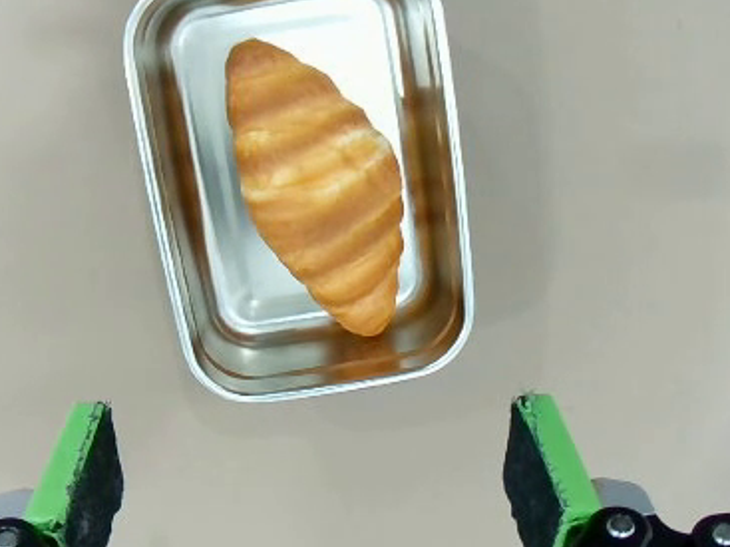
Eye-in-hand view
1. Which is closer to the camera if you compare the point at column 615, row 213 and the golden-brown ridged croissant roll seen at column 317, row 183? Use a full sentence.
Weighing the point at column 615, row 213 against the golden-brown ridged croissant roll seen at column 317, row 183 for camera distance, the nearer is the golden-brown ridged croissant roll seen at column 317, row 183.
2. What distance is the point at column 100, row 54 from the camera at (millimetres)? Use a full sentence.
The depth of the point at column 100, row 54 is 307 millimeters.
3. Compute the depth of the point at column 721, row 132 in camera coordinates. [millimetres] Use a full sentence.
The z-distance from the camera to the point at column 721, row 132 is 356 millimeters.
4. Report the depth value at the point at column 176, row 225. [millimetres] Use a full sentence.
In this image, the depth of the point at column 176, row 225 is roughly 324 millimeters.
